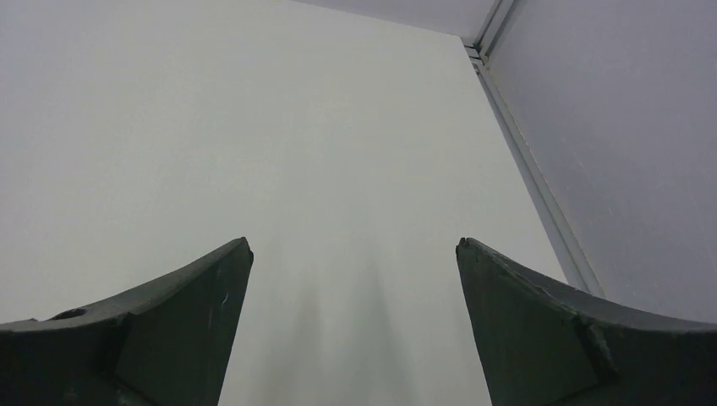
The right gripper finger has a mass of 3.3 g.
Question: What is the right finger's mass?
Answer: 3.3 g

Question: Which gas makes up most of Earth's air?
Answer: Nitrogen

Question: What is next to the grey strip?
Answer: The grey strip runs between the large pale surface and the greyish panel on the right.

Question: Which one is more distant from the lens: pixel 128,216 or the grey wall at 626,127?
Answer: The grey wall at 626,127.

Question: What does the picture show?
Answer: Two dark gripper fingers are in front of a plain, pale surface, with a grey strip and another plain panel to the right.

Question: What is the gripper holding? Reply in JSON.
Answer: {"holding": null}

